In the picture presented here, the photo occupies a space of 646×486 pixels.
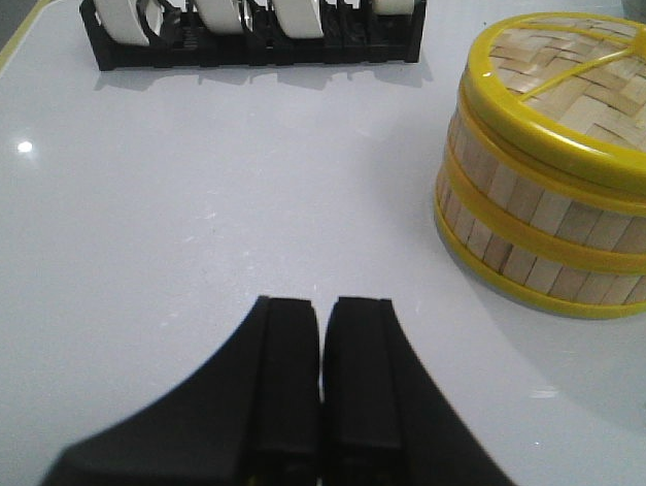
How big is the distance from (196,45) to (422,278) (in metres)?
0.42

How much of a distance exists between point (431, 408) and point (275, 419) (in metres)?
0.03

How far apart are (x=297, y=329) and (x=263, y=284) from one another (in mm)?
315

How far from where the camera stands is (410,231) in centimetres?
45.3

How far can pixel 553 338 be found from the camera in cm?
38.2

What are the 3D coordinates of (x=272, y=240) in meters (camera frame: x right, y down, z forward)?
(-0.044, -0.002, 0.444)

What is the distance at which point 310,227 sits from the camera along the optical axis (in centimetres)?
45.6

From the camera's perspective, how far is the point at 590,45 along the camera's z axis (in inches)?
13.98

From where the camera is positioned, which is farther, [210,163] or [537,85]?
[210,163]

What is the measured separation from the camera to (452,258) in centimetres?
43.2

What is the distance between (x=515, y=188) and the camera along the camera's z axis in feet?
1.13

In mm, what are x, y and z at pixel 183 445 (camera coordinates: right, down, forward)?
(-18, 26, 67)

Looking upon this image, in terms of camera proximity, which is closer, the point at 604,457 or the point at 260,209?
the point at 604,457

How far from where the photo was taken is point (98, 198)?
1.566 feet

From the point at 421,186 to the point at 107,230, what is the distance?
11.58 inches

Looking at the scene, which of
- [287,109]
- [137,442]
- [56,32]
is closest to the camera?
[137,442]

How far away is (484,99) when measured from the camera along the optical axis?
339 mm

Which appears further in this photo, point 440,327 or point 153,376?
point 440,327

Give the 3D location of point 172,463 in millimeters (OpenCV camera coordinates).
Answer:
(-18, 27, 64)

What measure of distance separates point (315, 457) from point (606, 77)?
34.7 centimetres

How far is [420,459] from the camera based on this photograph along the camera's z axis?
71 millimetres

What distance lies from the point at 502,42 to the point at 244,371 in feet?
1.22

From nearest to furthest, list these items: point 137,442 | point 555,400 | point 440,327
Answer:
1. point 137,442
2. point 555,400
3. point 440,327
